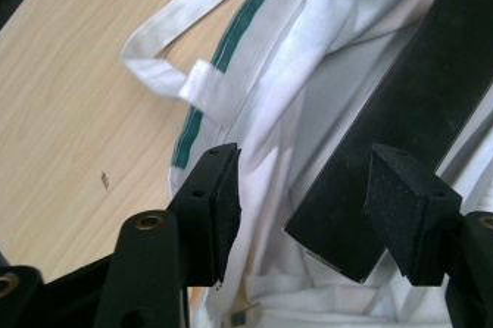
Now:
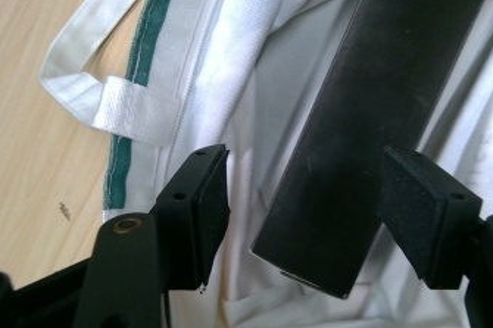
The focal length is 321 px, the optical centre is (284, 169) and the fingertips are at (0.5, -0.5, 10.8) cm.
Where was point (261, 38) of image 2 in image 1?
[319, 56]
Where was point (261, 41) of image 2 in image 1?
[319, 58]
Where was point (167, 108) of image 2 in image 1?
[234, 95]
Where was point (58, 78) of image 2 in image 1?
[138, 60]
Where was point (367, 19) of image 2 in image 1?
[413, 53]
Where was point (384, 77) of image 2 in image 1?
[421, 100]
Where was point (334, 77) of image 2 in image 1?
[380, 93]
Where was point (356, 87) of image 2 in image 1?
[397, 104]
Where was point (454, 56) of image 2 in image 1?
[482, 93]
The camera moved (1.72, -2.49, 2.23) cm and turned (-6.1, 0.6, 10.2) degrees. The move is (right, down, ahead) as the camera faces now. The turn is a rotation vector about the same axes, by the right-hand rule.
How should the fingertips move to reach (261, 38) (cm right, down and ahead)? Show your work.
In image 1: (319, 56)
Lens distortion: small
Corrected for the turn = (319, 56) rotated by (6.1, -0.6, -10.2) degrees = (293, 12)
Disparity in x = 293 − 261 = 32 px
Pixels from centre = 293 − 284 = 9 px
Depth = (focal length × move right − pixels from centre × move ahead) / disparity = (321 × 1.72 − 9 × 2.23) / 32 = (552.12 − 20.07) / 32 = 532.05 / 32 = 16.6 cm
Right of the camera = (x − centre x) × depth / focal length = (261 − 284) × 16.6 / 321 = -1.2 cm
Down from the camera = (y − centre y) × depth / focal length = (38 − 169) × 16.6 / 321 = -6.8 cm
Offset = (right, down, depth) − fingertips = (-1.2, -6.8, 16.6) − (0.5, -0.5, 10.8) = (-1.7, -6.3, 5.8) cm
Between the fingers? no
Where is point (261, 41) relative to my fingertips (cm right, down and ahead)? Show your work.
In image 1: (319, 58)
Lens distortion: small
Corrected for the turn = (319, 58) rotated by (6.1, -0.6, -10.2) degrees = (293, 14)
Disparity in x = 293 − 261 = 32 px
Pixels from centre = 293 − 284 = 9 px
Depth = (focal length × move right − pixels from centre × move ahead) / disparity = (321 × 1.72 − 9 × 2.23) / 32 = (552.12 − 20.07) / 32 = 532.05 / 32 = 16.6 cm
Right of the camera = (x − centre x) × depth / focal length = (261 − 284) × 16.6 / 321 = -1.2 cm
Down from the camera = (y − centre y) × depth / focal length = (41 − 169) × 16.6 / 321 = -6.6 cm
Offset = (right, down, depth) − fingertips = (-1.2, -6.6, 16.6) − (0.5, -0.5, 10.8) = (-1.7, -6.1, 5.8) cm
Between the fingers? no
